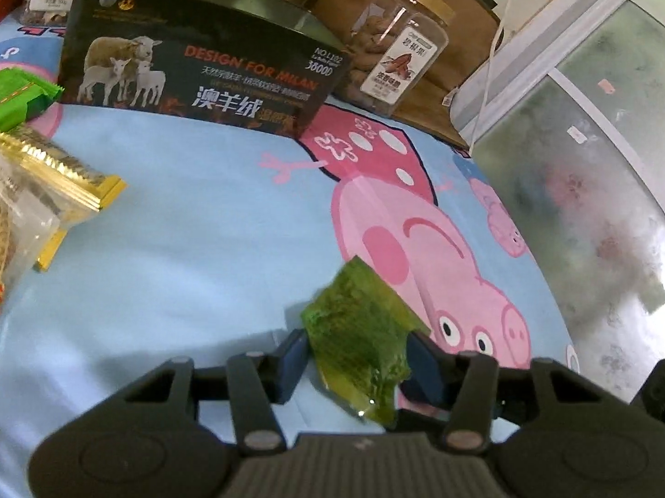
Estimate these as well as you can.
- Suppose a sound pulse were emitted from the camera. Which would it hit sooner, the gold-lidded nut jar or the green packet @ (358, 325)?
- the green packet
- Printing this photo line by line beginning at the top, would the gold-lidded nut jar start printing earlier than the green packet @ (358, 325)?
- yes
- Suppose the photo fades out column by column, beginning on the right. Is the box @ (160, 37) gone before the middle of the picture?
- no
